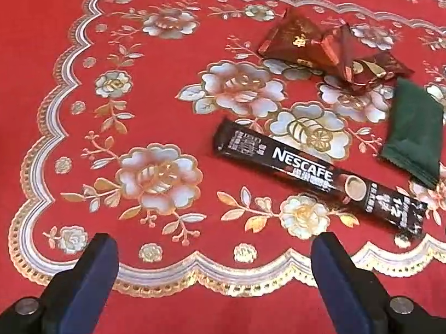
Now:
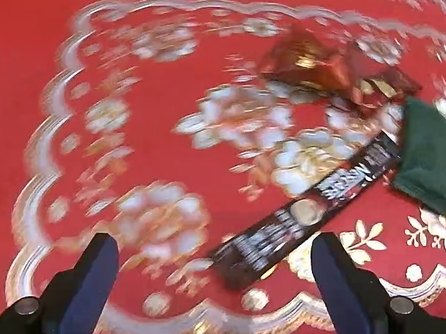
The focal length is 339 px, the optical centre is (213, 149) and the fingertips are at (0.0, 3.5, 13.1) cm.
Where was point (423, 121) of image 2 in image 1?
[412, 100]
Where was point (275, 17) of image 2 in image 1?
[274, 5]
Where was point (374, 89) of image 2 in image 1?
[365, 69]
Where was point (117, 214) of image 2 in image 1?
[118, 170]
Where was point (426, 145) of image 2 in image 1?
[415, 121]
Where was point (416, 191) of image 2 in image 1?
[403, 162]
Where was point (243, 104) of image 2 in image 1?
[240, 78]
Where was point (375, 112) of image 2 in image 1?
[366, 90]
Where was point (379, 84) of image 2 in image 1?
[370, 65]
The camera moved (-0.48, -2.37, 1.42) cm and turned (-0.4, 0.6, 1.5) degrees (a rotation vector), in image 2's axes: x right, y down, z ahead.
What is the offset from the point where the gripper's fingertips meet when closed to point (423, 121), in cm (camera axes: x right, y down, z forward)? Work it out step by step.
In image 1: (412, 100)
Lens distortion: too large to triangulate
Depth by eye ≈ 23.0 cm
Right of the camera ≈ 16.6 cm
Down from the camera ≈ -2.2 cm
From the fingertips = (right, down, depth) - fingertips = (16.6, -2.2, 23.0) - (0.0, 3.5, 13.1) = (16.6, -5.7, 9.9) cm
Between the fingers? no
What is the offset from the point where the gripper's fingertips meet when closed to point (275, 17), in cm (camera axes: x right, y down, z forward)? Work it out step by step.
In image 1: (274, 5)
Lens distortion: too large to triangulate
Depth by eye ≈ 29.3 cm
Right of the camera ≈ 5.7 cm
Down from the camera ≈ -12.2 cm
From the fingertips = (right, down, depth) - fingertips = (5.7, -12.2, 29.3) - (0.0, 3.5, 13.1) = (5.7, -15.7, 16.2) cm
Between the fingers? no
